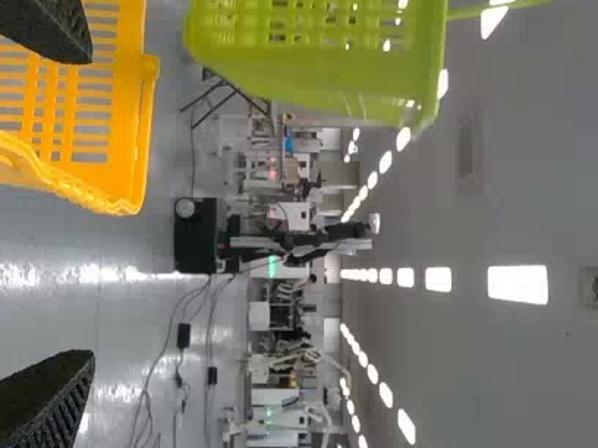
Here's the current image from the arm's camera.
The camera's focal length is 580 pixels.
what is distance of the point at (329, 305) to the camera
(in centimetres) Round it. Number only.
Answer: 924
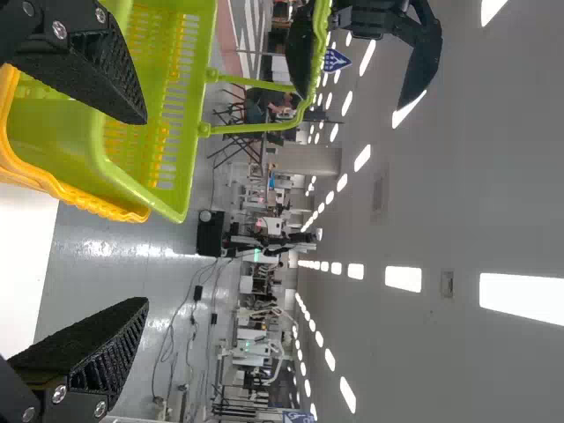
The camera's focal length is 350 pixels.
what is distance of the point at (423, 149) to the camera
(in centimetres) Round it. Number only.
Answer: 428
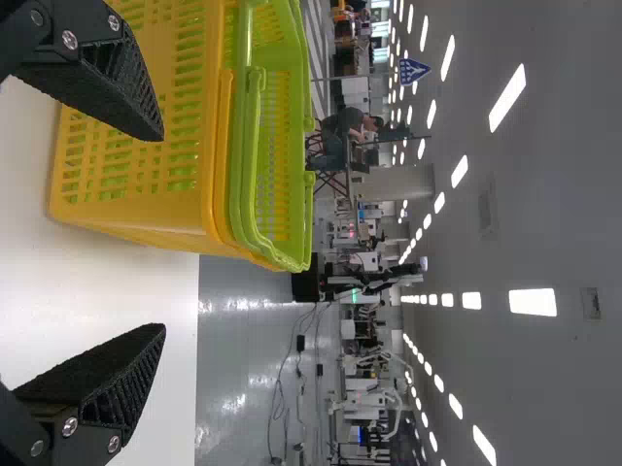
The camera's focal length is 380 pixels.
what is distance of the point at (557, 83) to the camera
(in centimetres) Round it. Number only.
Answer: 346
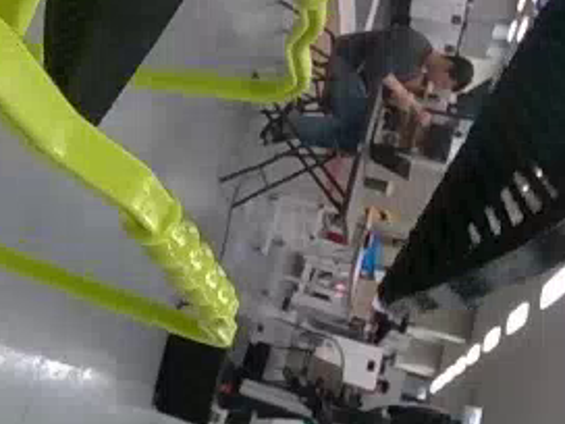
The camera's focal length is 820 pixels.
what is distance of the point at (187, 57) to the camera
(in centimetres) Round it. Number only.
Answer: 355
